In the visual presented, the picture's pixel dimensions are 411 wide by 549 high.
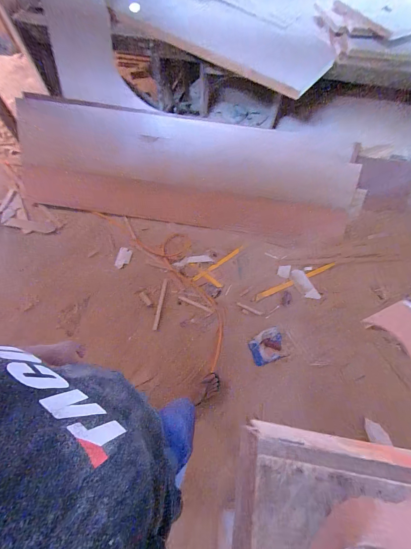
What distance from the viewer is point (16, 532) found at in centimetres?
20.0

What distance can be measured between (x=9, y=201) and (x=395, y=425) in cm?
306.1

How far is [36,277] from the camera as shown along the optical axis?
1.696 m

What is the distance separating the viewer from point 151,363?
1408 mm

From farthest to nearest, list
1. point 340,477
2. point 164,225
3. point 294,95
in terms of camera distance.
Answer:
point 164,225
point 294,95
point 340,477

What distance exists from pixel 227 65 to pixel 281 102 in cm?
55.9

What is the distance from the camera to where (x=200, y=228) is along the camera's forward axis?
1.845m

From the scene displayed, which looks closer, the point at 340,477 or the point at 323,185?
the point at 340,477

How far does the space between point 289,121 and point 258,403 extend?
2.010m

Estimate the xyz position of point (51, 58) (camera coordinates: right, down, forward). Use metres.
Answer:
(-1.174, -1.640, 1.805)

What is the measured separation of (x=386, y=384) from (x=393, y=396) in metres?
0.062

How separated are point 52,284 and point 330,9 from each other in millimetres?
2823

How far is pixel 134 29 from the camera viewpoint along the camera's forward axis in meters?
1.690

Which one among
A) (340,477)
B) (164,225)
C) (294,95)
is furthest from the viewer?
(164,225)

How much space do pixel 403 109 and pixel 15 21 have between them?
9.282 ft

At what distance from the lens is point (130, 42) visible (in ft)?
5.943

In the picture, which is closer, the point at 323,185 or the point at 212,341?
the point at 212,341

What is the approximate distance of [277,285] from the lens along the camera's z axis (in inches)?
64.69

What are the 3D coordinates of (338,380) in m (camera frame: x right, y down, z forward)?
(0.788, 0.626, 1.404)

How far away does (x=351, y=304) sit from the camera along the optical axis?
5.333ft

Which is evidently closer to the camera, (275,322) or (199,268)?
(275,322)

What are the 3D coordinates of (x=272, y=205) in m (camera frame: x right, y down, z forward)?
(0.530, -0.545, 1.881)

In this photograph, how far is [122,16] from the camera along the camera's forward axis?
1695 millimetres
